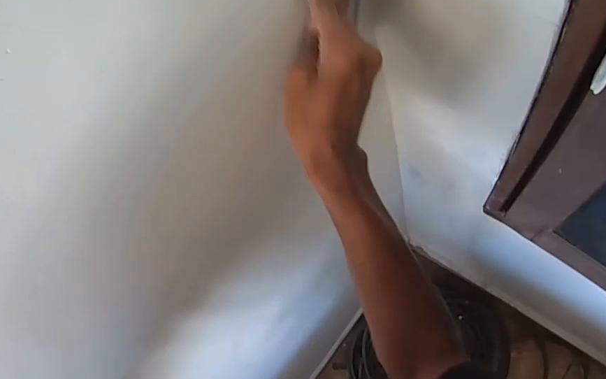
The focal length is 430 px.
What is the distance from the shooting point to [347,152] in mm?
324

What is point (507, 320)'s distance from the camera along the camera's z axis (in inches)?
52.68

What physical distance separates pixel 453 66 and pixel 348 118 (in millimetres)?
184

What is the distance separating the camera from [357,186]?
1.094ft

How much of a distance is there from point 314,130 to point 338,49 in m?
0.062

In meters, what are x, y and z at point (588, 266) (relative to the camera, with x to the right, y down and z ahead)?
(0.490, 0.135, 0.611)

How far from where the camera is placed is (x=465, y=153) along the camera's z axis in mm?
598

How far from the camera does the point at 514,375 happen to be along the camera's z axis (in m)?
1.265

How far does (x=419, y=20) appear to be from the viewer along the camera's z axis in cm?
38.1

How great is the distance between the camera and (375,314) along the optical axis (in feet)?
1.201

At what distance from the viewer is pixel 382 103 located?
606mm

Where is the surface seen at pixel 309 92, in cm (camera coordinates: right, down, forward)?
(0.5, -6.9, 30.3)

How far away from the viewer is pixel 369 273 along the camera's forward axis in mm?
351

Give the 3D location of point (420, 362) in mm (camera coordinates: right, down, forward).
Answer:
(109, 156, 360)

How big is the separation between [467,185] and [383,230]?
430 millimetres
